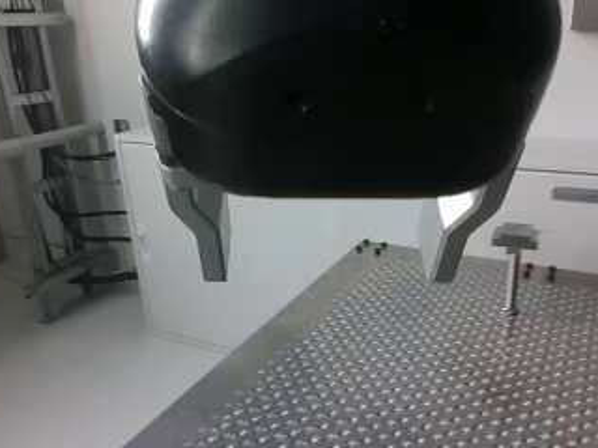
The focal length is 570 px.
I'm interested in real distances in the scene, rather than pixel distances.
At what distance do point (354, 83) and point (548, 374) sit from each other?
1.840ft

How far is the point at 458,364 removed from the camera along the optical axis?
0.581m

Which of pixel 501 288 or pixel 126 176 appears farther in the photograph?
pixel 126 176

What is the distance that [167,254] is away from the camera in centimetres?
180.7

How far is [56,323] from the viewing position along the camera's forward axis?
2.104m

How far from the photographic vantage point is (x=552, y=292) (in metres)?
0.727

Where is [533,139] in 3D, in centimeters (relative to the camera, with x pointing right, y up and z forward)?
(56.8, 20.5, 140.0)

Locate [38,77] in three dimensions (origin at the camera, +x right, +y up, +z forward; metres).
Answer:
(-0.942, 0.530, 2.059)

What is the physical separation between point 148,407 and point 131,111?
104.7cm

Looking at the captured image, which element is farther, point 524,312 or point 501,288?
point 501,288

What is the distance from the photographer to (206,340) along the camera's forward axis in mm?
1846

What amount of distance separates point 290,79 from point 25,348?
214.7 cm

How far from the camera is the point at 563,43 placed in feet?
4.415

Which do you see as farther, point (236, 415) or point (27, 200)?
point (27, 200)

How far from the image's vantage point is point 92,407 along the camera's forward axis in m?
1.621

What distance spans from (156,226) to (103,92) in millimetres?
626

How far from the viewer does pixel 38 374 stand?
1795mm
